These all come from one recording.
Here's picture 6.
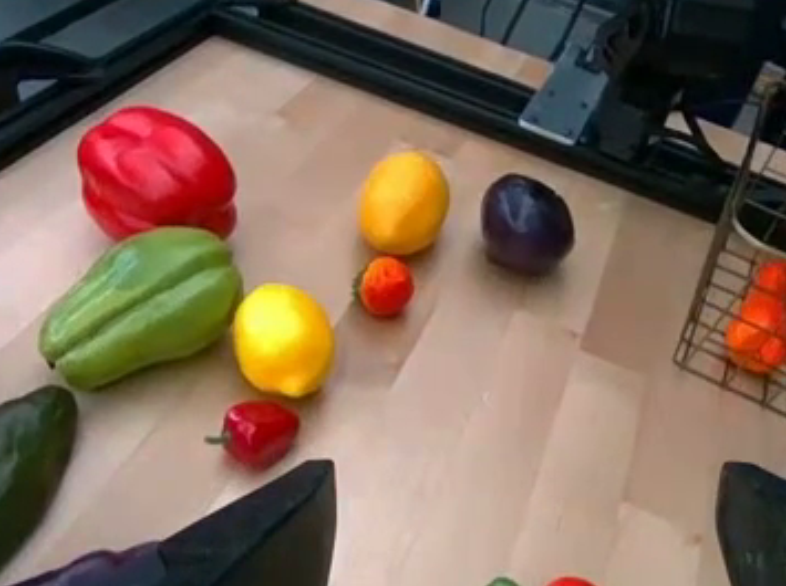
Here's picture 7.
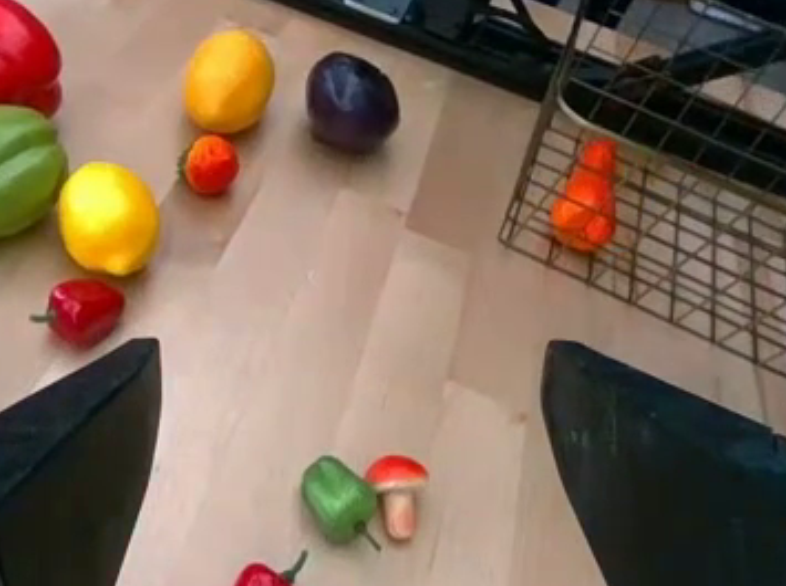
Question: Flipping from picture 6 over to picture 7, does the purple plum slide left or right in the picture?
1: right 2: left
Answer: 2

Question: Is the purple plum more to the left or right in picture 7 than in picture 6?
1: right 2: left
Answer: 2

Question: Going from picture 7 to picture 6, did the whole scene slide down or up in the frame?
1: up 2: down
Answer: 2

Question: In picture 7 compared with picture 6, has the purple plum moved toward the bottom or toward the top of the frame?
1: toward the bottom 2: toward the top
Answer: 2

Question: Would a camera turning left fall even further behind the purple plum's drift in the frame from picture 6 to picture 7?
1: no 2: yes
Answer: 1

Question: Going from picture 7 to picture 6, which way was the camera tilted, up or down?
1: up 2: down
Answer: 1

